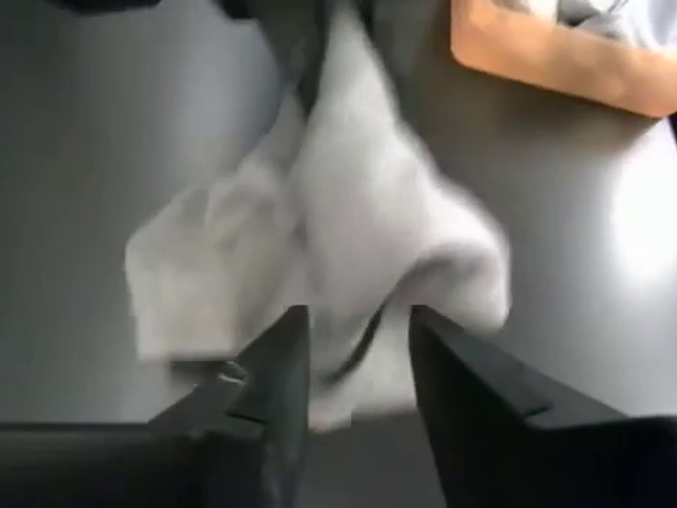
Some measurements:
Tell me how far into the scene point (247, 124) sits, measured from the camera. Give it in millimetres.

343

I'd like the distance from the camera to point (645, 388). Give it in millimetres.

339

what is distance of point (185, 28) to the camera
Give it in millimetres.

367

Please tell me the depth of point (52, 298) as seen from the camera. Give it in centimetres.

26.4

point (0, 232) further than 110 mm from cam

Yes.

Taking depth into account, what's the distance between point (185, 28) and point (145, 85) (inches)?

2.7

